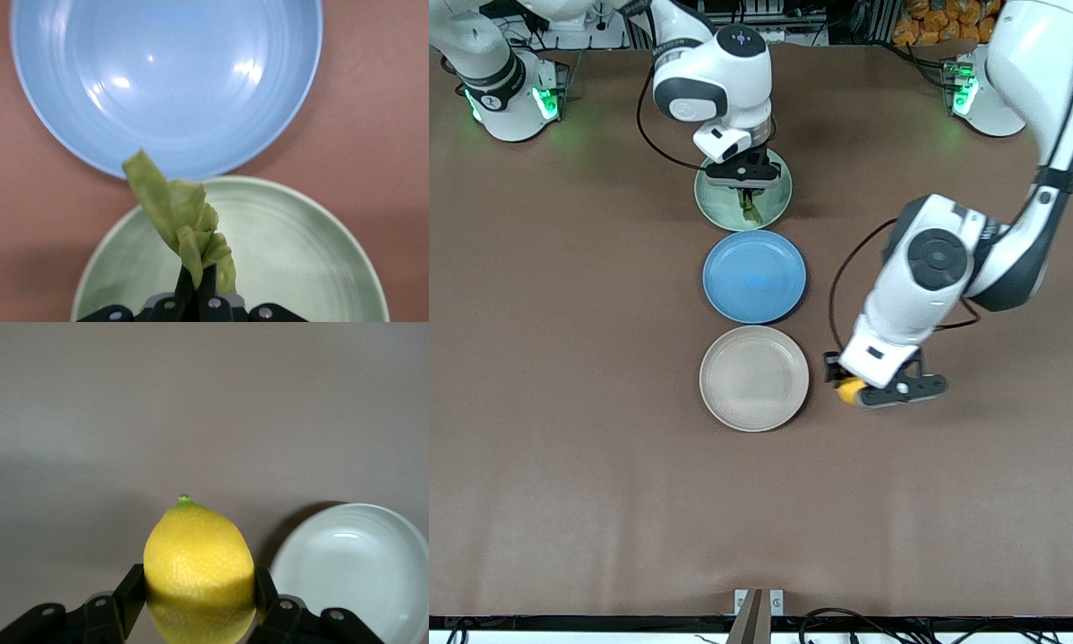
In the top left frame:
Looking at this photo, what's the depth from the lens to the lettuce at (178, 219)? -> Roughly 5.5 inches
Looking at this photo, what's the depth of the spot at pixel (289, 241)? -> Roughly 7.7 inches
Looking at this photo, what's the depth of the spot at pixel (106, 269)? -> Roughly 7.6 inches
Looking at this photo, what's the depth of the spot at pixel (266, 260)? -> Roughly 7.8 inches
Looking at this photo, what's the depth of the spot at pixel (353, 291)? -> Roughly 7.4 inches
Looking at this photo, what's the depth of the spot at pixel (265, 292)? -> Roughly 7.8 inches
